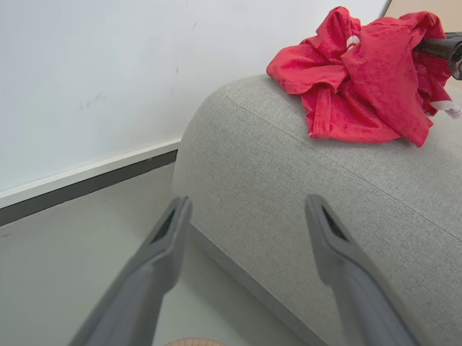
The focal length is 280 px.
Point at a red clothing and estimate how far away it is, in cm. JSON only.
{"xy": [368, 87], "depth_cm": 33.2}
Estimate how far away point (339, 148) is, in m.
0.339
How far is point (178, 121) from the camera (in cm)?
70.2
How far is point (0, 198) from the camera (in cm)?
44.9
